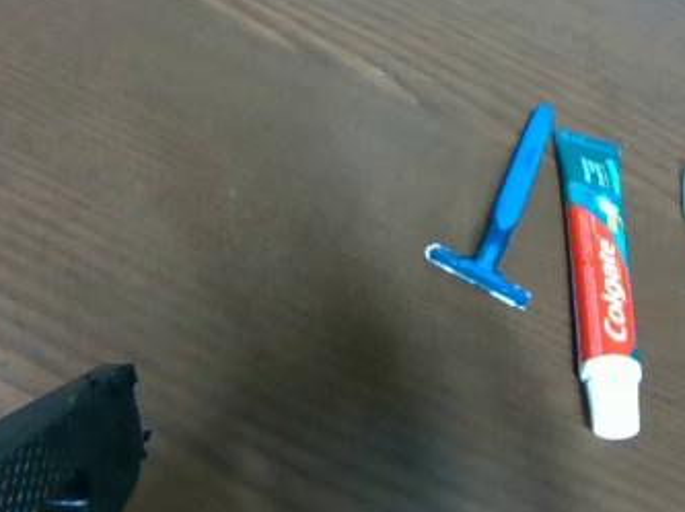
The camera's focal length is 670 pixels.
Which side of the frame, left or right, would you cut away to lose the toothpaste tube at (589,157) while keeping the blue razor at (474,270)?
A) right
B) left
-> A
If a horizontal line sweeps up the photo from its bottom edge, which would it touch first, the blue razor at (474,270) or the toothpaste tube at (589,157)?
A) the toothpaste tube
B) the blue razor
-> B
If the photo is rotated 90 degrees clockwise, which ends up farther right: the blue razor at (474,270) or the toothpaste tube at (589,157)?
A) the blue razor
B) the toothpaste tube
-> B
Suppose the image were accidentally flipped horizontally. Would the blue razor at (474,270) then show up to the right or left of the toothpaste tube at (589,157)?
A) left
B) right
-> B
